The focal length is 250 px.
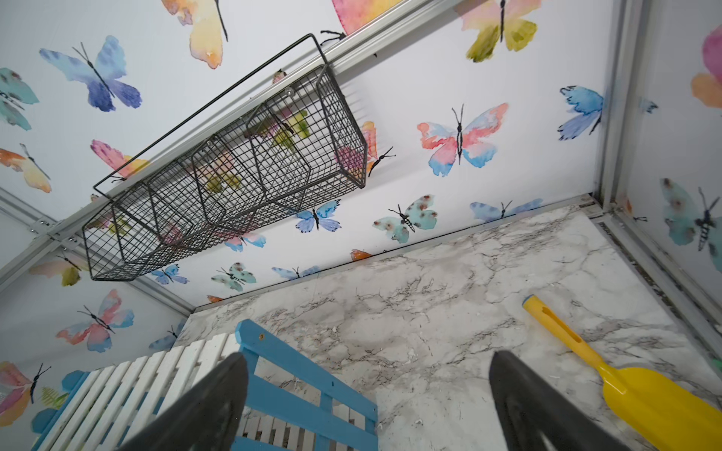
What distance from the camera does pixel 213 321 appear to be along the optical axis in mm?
753

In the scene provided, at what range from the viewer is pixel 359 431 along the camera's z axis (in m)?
0.34

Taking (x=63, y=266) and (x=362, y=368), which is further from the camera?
(x=63, y=266)

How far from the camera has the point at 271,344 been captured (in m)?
0.25

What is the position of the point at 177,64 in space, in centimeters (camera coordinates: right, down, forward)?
(-29.5, -23.6, 40.1)

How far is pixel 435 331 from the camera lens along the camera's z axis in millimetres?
441

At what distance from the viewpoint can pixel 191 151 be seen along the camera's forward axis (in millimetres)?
462

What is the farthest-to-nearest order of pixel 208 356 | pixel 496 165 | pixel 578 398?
pixel 496 165 > pixel 578 398 > pixel 208 356

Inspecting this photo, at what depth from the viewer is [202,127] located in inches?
17.83

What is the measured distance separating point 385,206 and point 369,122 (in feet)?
0.58

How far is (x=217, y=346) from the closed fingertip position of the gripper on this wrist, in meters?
0.22

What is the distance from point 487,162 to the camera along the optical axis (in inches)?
18.60

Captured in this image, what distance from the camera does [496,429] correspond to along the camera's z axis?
0.33 meters

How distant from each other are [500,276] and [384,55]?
0.39 metres

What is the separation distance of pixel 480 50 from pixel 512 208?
30.1cm

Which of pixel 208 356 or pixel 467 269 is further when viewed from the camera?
pixel 467 269

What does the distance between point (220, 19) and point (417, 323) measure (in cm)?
54.8

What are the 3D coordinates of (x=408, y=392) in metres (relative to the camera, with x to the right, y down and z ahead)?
(0.073, 0.248, 0.398)

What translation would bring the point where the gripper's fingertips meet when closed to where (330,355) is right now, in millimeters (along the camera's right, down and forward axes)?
(-64, 194, 408)

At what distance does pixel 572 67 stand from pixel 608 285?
30.3 cm

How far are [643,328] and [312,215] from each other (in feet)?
1.84

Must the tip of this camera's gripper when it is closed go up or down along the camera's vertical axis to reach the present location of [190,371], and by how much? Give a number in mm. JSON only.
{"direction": "down", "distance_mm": 83}

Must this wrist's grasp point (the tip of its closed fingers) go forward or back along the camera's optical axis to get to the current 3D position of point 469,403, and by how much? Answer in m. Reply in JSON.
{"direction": "forward", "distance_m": 0.261}

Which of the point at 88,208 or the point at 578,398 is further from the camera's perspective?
the point at 88,208

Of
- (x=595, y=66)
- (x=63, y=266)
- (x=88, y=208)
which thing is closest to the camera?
(x=595, y=66)

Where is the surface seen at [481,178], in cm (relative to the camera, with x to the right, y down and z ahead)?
(23.2, -8.3, 49.4)

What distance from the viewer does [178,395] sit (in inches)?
9.05
